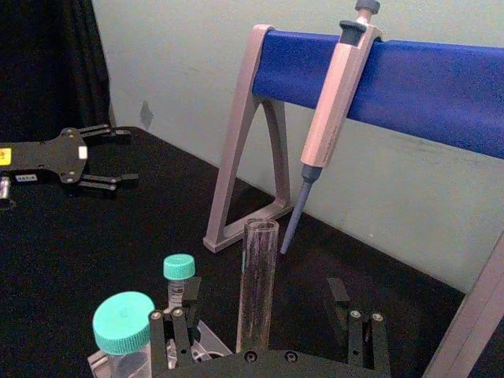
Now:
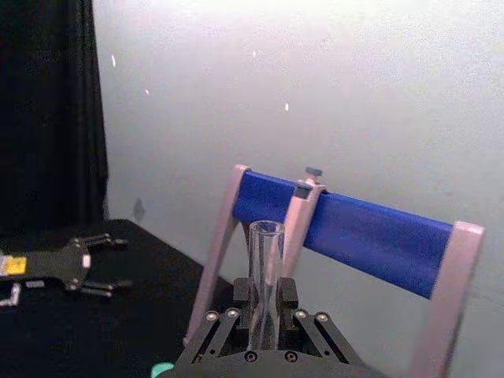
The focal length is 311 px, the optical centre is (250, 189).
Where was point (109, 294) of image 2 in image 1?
[113, 188]
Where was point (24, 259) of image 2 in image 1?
[8, 150]
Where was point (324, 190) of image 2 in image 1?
[378, 38]
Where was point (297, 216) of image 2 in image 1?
[342, 73]
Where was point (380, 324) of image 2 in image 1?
[427, 219]
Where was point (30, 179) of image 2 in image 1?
[23, 85]
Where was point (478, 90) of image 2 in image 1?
out of view
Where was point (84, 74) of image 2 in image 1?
out of view
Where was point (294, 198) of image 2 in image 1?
[338, 45]
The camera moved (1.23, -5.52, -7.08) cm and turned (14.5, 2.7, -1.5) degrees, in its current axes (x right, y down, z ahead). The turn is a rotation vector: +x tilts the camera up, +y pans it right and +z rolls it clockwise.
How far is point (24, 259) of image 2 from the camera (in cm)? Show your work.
In image 1: (8, 150)
Lens distortion: small
Without the rotation = (8, 150) rotated by (-14.5, -2.7, 1.5) degrees = (-16, 222)
Disparity in x = -16 - 24 = -40 px
Pixels from centre = -16 - 250 = -266 px
Depth = (focal length × move right - pixels from centre × move ahead) / disparity = (311 × 1.23 - (-266) × (-7.08)) / (-40) = (382.53 - 1883.28) / (-40) = -1500.75 / (-40) = 37.5 cm
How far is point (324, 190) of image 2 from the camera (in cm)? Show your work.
In image 1: (378, 38)
Lens distortion: small
Without the rotation = (378, 38) rotated by (-14.5, -2.7, 1.5) degrees = (354, 131)
Disparity in y = 131 - 190 = -59 px
Pixels from centre = 131 - 189 = -58 px
Depth = (focal length × move down - pixels from centre × move ahead) / disparity = (311 × (-5.52) - (-58) × (-7.08)) / (-59) = (-1716.72 - 410.64) / (-59) = -2127.36 / (-59) = 36.1 cm
